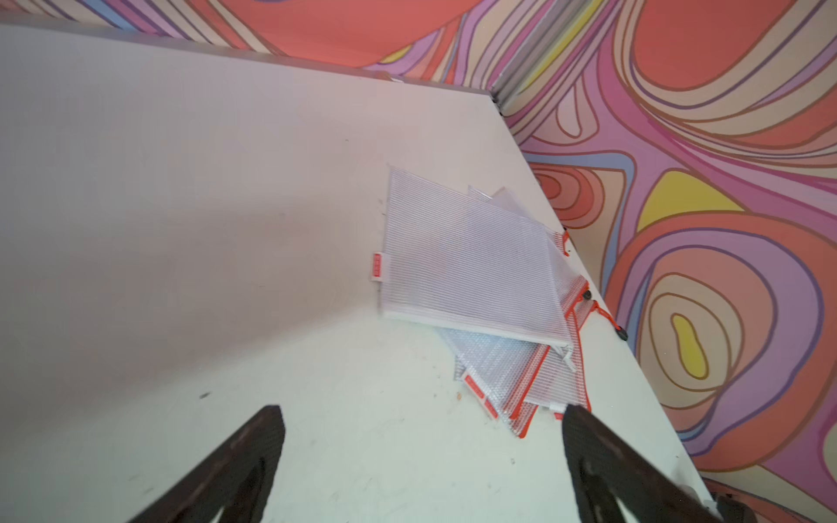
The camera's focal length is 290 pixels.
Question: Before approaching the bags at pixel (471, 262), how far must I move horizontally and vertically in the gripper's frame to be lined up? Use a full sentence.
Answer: The alignment correction needed for the bags at pixel (471, 262) in the tool frame is 6.1 cm to the right and 7.4 cm down.

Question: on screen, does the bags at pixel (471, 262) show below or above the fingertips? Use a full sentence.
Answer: In the frame, the bags at pixel (471, 262) is above the fingertips.

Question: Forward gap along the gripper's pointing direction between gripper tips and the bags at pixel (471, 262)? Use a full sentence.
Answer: To be level with the bags at pixel (471, 262), the gripper must still advance 24.7 cm.

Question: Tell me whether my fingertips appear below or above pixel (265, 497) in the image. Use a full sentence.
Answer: In the image, the fingertips are above pixel (265, 497).

